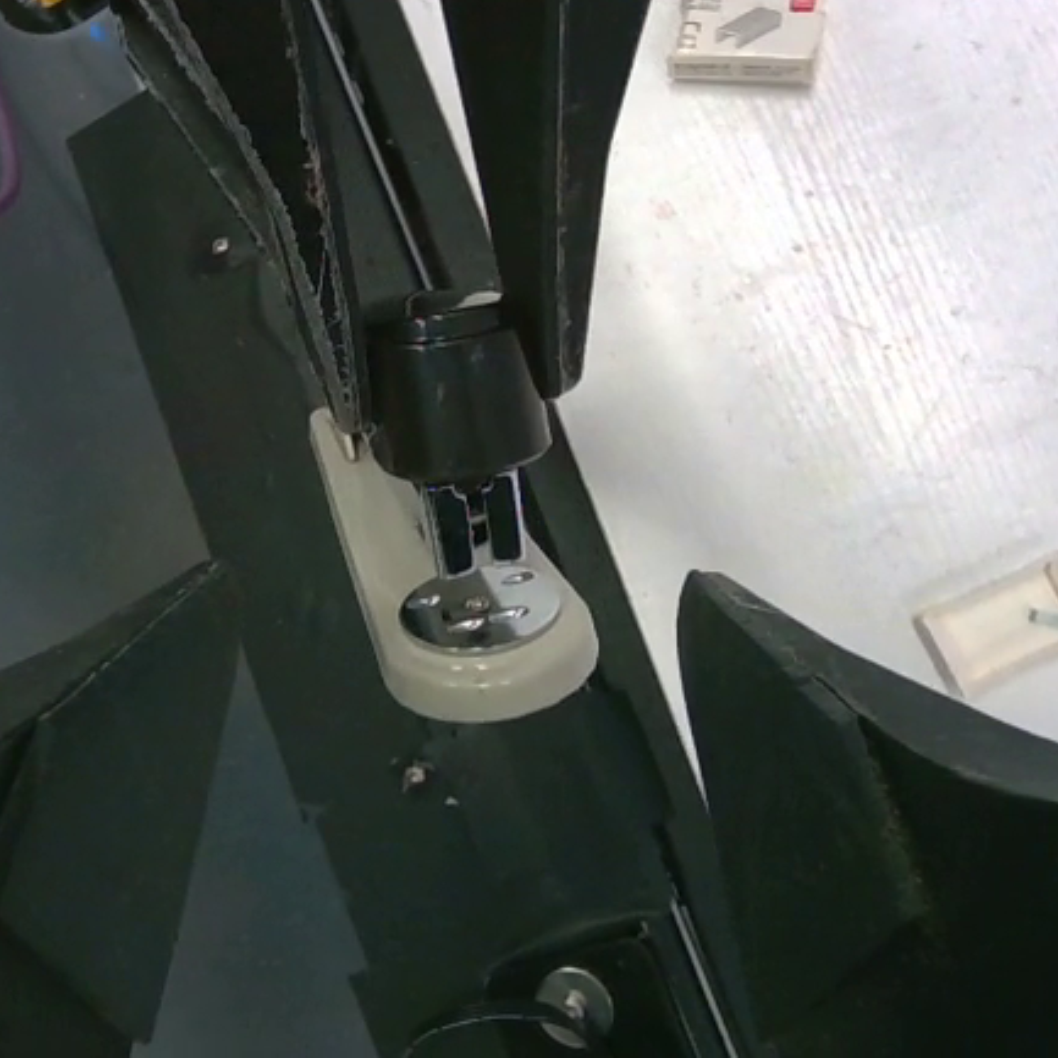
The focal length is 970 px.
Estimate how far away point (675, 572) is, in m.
0.37
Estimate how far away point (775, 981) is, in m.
0.10
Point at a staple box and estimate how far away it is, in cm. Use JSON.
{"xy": [748, 25], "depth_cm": 35.0}
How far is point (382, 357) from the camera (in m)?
0.14
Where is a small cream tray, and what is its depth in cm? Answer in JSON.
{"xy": [1017, 619], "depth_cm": 33.2}
